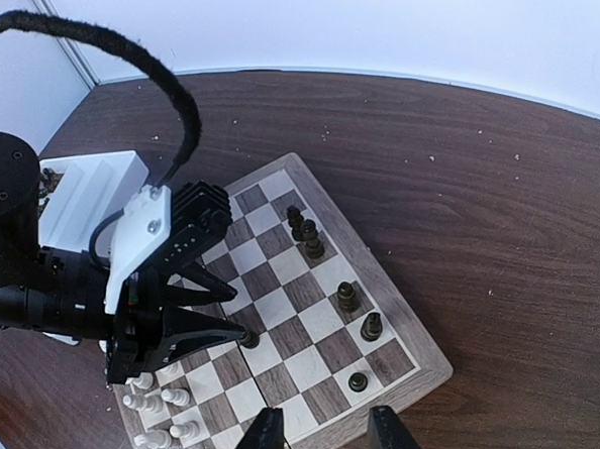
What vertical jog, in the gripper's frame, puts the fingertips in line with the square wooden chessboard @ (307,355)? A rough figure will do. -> down 4 inches
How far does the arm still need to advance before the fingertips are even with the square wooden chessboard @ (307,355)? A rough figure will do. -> 6 inches
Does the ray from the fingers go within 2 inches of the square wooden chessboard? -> no
